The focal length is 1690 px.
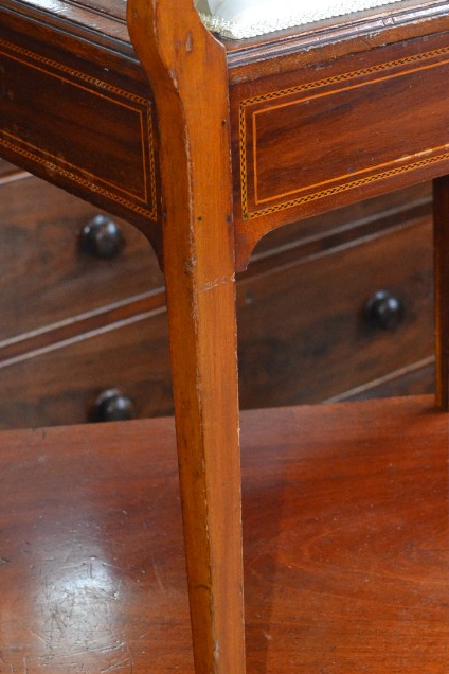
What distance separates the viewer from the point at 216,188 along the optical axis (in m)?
0.92

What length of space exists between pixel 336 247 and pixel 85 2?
1015mm

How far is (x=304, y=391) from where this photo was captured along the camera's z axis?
2038 mm

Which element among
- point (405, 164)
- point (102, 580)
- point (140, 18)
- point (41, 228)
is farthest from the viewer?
point (41, 228)

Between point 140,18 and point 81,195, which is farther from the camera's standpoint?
point 81,195

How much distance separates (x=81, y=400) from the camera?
188cm

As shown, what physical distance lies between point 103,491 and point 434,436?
0.30 m

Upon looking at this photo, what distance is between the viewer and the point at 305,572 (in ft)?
4.41

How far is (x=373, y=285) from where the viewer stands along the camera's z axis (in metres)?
2.06

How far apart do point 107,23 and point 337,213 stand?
102 cm

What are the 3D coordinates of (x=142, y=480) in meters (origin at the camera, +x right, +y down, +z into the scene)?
(-0.07, 0.12, 1.49)

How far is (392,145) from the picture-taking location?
1.01 m

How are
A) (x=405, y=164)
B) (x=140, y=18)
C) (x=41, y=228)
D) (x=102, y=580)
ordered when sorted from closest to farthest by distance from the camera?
(x=140, y=18), (x=405, y=164), (x=102, y=580), (x=41, y=228)

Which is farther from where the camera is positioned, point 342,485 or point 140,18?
point 342,485

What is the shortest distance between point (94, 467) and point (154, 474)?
0.06 m

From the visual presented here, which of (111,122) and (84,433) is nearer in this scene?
(111,122)

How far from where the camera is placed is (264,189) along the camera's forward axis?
3.15ft

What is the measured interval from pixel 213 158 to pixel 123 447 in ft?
2.19

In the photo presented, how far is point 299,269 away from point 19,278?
1.18 ft

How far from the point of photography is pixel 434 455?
59.4 inches

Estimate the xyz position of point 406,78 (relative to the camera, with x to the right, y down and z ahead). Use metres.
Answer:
(0.11, -0.15, 1.00)

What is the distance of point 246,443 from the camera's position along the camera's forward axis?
1.54 metres

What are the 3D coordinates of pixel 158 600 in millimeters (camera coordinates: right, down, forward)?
(-50, 202, 1331)
